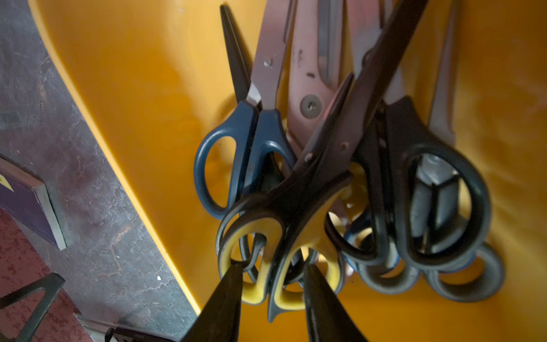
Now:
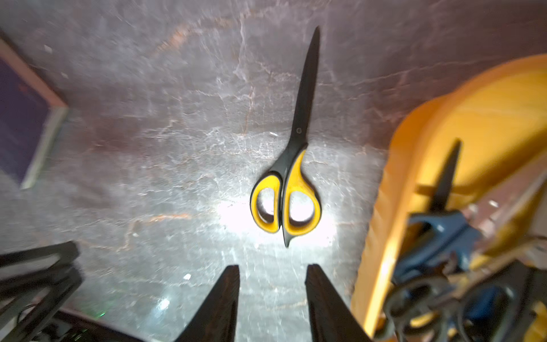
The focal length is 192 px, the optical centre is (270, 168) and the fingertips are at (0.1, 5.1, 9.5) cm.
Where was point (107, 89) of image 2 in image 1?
[46, 158]
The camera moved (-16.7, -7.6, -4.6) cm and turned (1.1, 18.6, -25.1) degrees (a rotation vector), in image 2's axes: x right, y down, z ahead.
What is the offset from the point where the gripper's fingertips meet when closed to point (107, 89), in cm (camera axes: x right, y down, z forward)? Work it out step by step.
In image 1: (46, 158)
Lens distortion: small
With the camera's turn undone = (46, 158) rotated by (-1.1, -18.6, 25.1) degrees = (-144, -21)
Disparity in x = -144 - 107 = -251 px
Pixels from centre = -144 - 270 = -414 px
Depth = (focal length · move right - pixels from centre · move ahead) / disparity = (192 · (-16.7) - (-414) · (-4.6)) / (-251) = (-3206.4 - 1904.4) / (-251) = -5110.8 / (-251) = 20.4 cm
Right of the camera ≈ -17.4 cm
Down from the camera ≈ -7.9 cm
From the fingertips = (right, down, depth) - fingertips = (-17.4, -7.9, 20.4) - (0.1, 5.1, 9.5) = (-17.5, -13.0, 10.9) cm
If I closed now, would that point be between the fingertips? no
